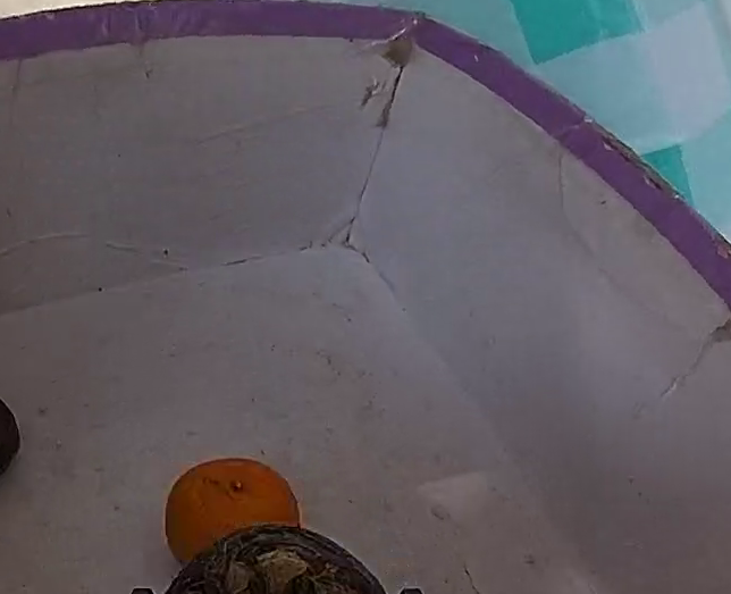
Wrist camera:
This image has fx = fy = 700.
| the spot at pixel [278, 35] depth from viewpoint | 9.4 in |
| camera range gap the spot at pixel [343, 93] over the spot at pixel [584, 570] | 1.5 in |
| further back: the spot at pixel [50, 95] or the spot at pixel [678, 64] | the spot at pixel [678, 64] |
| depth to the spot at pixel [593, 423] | 9.2 in |
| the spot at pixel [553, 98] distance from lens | 9.0 in |
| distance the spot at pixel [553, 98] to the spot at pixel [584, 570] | 6.5 in |
